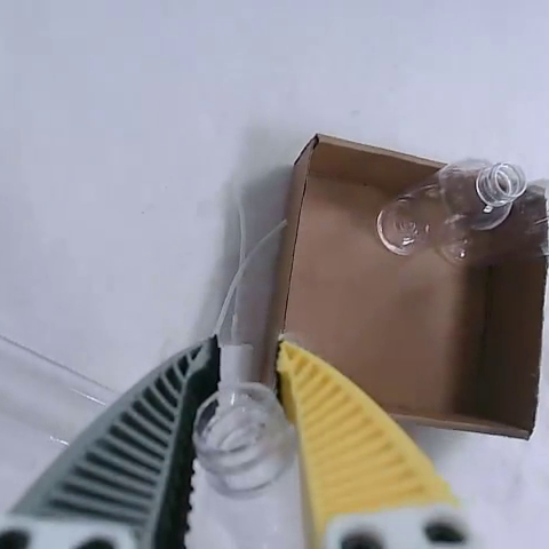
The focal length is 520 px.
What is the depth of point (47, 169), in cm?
29.9
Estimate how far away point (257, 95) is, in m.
0.33
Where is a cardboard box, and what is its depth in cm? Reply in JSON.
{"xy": [438, 340], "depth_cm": 36.1}
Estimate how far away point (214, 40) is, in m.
0.33
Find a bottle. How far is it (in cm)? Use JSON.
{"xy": [479, 189], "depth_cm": 24.9}
